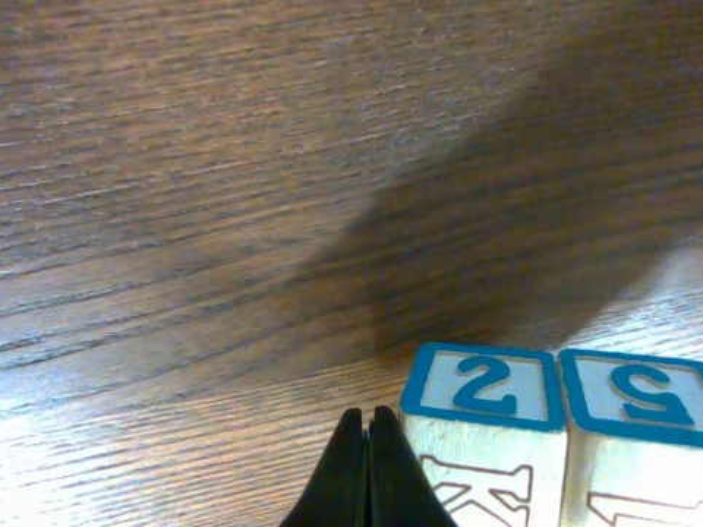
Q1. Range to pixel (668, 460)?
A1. 7.2 cm

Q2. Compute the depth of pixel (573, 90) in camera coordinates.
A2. 10.4 cm

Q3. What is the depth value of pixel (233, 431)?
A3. 10.9 cm

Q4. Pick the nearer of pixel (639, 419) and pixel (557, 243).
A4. pixel (639, 419)

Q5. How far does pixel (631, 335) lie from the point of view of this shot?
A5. 12.4 cm

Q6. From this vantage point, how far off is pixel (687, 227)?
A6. 11.9 cm

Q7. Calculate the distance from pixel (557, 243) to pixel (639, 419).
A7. 4.6 cm

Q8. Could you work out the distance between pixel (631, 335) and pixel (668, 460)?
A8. 5.9 cm

